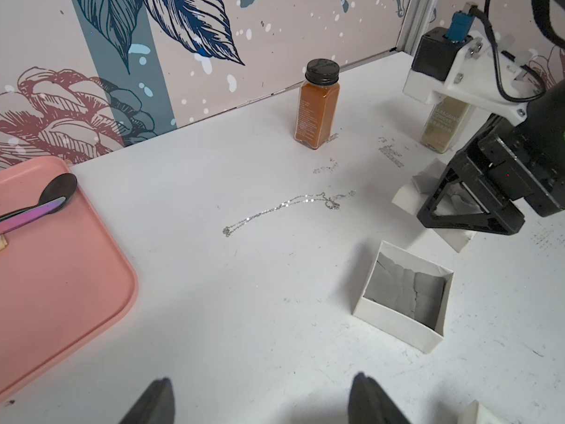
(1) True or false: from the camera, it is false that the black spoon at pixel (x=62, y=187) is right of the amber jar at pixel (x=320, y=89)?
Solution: true
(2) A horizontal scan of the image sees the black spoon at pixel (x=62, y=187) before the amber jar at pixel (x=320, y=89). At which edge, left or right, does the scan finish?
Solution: right
